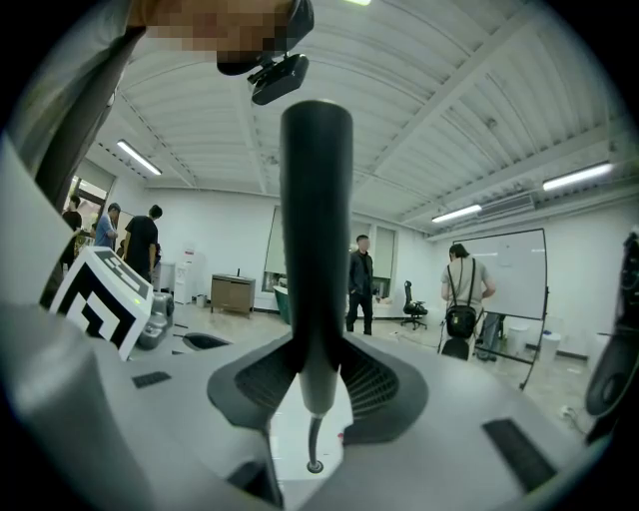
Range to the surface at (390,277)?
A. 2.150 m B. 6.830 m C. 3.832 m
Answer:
C. 3.832 m
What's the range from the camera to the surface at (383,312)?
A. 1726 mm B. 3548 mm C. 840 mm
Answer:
B. 3548 mm
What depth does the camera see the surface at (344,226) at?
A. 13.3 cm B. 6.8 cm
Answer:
B. 6.8 cm
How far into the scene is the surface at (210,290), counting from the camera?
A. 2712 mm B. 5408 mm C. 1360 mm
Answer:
A. 2712 mm
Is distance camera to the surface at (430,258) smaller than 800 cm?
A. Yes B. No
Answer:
A. Yes
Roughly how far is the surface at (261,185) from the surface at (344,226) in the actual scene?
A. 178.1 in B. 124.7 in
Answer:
B. 124.7 in
